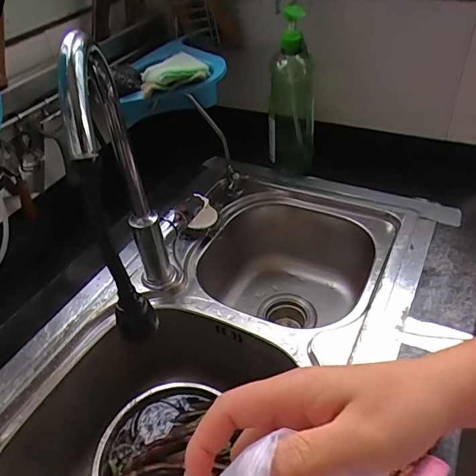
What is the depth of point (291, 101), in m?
0.779
